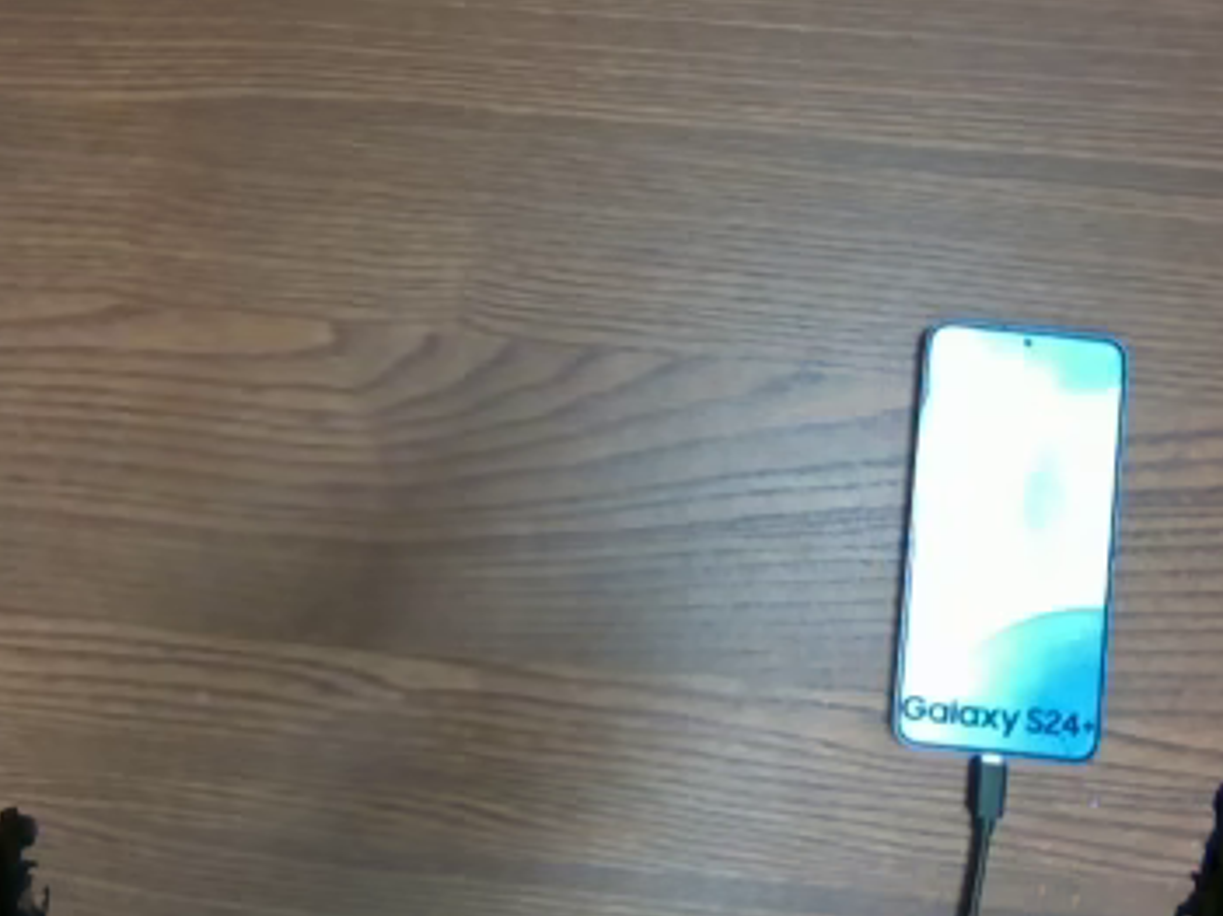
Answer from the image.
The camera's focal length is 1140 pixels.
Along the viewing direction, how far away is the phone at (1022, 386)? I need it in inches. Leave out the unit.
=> 17
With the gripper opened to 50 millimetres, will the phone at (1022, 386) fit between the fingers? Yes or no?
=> No.
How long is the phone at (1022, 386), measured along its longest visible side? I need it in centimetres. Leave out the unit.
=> 16
